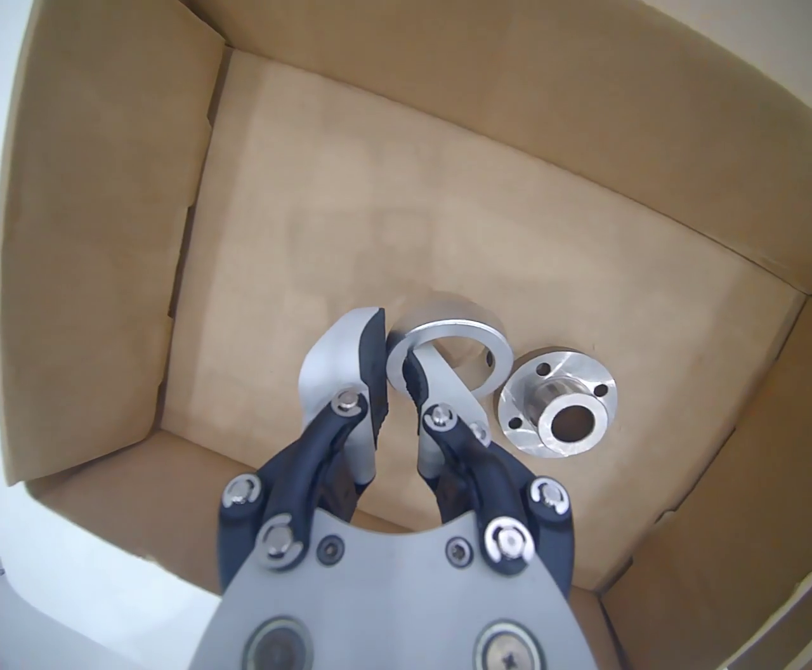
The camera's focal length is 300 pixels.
Q: Width of the metal flanged bushing @ column 559, row 401 please. [meters]
A: 0.057 meters
